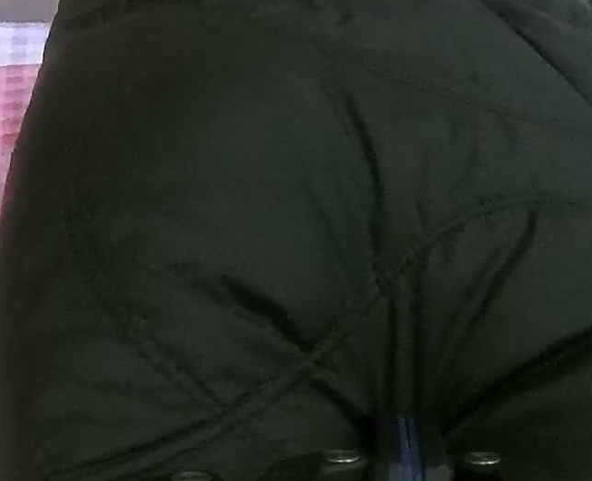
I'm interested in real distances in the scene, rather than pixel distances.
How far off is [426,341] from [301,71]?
8.6 cm

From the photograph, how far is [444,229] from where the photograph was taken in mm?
182

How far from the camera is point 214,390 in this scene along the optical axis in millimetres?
142

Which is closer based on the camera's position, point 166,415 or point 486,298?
point 166,415

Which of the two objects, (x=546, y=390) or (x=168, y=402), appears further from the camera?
(x=546, y=390)

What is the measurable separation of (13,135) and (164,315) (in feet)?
0.859

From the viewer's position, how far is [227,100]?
185 mm

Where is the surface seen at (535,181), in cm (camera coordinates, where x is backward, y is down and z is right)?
(-19.5, -1.8, 7.0)

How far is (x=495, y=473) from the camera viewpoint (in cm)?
9.7

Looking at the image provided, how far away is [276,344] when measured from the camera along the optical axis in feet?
0.507

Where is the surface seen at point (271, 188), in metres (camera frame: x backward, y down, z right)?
(-0.174, -0.013, -0.006)

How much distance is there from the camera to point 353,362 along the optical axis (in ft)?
0.530

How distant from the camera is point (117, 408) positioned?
135mm

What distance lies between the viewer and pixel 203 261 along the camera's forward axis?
0.158 metres

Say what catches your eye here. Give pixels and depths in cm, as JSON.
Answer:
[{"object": "puffy black quilted jacket", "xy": [353, 168], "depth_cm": 18.6}]

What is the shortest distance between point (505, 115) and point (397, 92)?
0.036 m

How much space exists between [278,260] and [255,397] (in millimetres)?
35
